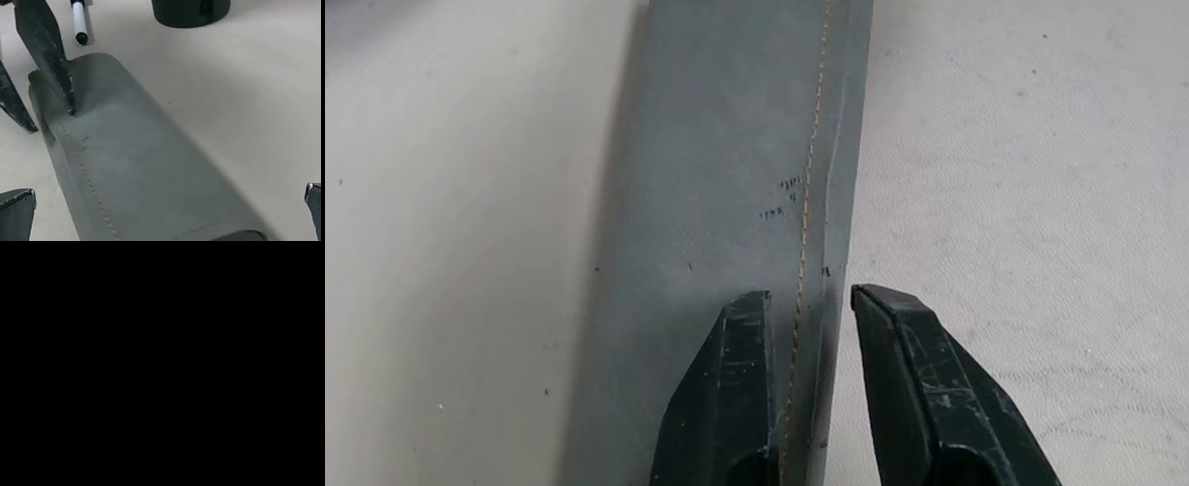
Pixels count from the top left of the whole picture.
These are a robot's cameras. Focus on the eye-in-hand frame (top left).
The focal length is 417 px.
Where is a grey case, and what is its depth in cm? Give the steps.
Location: (139, 189)
Edges: (68, 206), (204, 156)
Size in pixels = sqrt((204 - 68)^2 + (206 - 156)^2) = 145 px
Actual size: about 5.2 cm
Depth = focal length * actual size / size in pixels = 417 * 5.2 / 145 = 15.0 cm
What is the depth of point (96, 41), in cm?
29.1
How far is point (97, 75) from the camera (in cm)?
19.8
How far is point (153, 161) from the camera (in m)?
0.153
